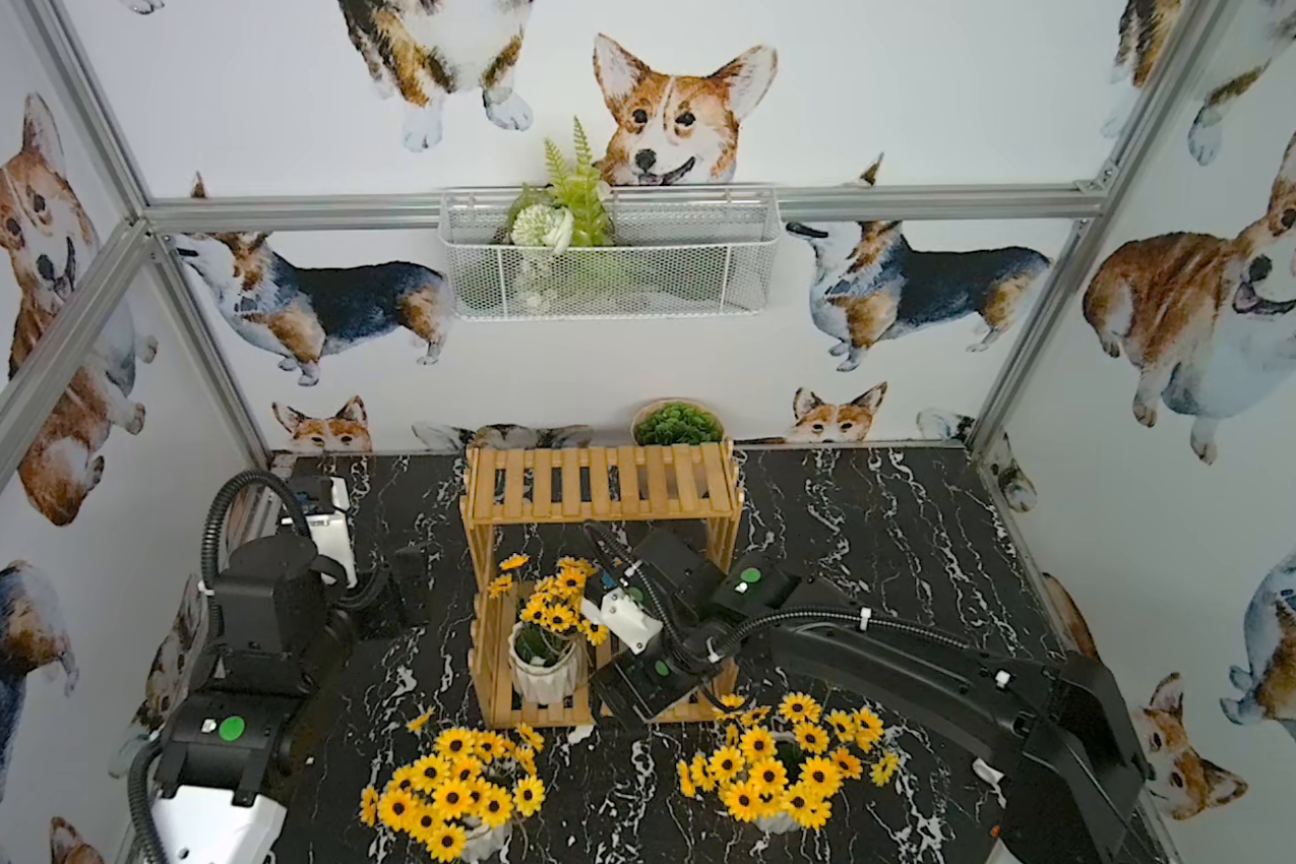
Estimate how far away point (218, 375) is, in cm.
111.1
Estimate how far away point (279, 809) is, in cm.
47.7
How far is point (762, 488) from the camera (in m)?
1.199
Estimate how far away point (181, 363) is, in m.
1.066
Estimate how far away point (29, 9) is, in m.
0.755
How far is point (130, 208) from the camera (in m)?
0.911
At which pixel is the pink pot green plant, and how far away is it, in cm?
(666, 421), 111.2 cm
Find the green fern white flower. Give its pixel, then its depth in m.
(561, 213), 0.831 m
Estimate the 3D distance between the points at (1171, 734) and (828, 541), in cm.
46.2
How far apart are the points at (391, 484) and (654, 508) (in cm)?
56.1
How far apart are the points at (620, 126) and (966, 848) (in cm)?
91.6
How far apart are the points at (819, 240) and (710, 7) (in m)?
0.328
